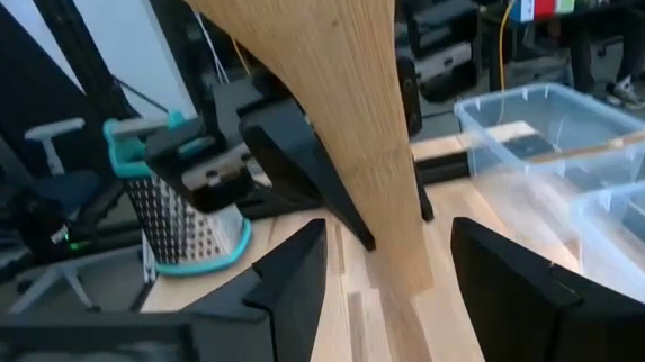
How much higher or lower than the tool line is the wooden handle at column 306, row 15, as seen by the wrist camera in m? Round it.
up: 0.06

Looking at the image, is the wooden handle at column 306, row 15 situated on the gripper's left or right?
left

